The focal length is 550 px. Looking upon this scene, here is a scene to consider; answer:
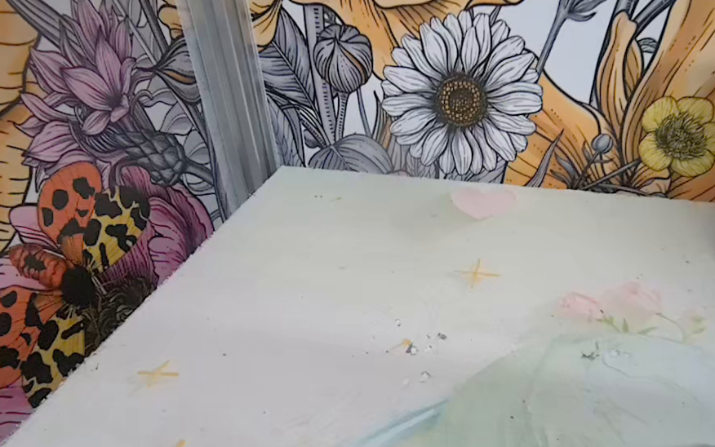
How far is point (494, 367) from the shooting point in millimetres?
281

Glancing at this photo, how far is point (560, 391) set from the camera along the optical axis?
0.261 metres

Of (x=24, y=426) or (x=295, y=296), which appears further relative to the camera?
(x=295, y=296)

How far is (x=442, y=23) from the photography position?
432 mm

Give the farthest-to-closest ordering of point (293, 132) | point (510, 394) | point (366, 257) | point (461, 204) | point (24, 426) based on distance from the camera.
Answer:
point (293, 132) > point (461, 204) > point (366, 257) > point (24, 426) > point (510, 394)

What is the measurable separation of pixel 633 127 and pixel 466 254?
164mm

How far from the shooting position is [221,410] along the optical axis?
0.281 meters

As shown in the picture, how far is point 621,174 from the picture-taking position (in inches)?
16.80

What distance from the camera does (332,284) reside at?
1.188ft

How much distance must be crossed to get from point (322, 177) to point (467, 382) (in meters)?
0.264

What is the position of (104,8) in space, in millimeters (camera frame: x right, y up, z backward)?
(-158, 124, -397)

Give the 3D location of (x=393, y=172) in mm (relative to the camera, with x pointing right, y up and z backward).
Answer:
(34, 40, -505)

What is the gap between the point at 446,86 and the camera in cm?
45.2

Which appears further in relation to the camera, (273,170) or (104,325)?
(273,170)

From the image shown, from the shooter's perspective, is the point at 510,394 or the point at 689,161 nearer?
the point at 510,394

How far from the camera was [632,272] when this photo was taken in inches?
13.21

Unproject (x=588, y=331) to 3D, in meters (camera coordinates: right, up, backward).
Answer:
(0.132, -0.057, -0.295)

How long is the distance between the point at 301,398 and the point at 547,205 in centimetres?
24.0

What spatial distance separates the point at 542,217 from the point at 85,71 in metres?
0.317

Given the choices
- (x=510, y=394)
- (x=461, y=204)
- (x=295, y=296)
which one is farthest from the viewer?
(x=461, y=204)

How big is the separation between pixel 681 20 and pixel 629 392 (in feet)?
0.816

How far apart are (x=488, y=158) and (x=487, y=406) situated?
0.251 metres

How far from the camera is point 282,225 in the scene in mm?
432
